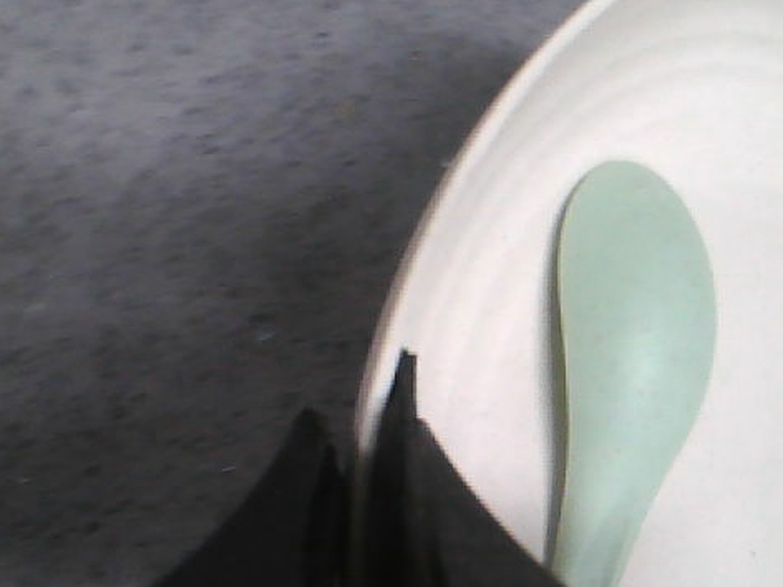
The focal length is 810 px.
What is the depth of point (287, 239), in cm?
24.1
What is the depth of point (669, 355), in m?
0.182
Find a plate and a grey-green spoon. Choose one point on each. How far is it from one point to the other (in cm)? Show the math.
Plate: at (730, 65), depth ≈ 18.0 cm
Grey-green spoon: at (636, 269), depth ≈ 17.8 cm
Difference across the image ≈ 4.9 cm
Depth difference = 18.0 - 17.8 = 0.2 cm
Distance = √(difference across the image² + depth difference²) = √(4.9² + 0.2²) = 4.9 cm
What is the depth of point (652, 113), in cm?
17.6
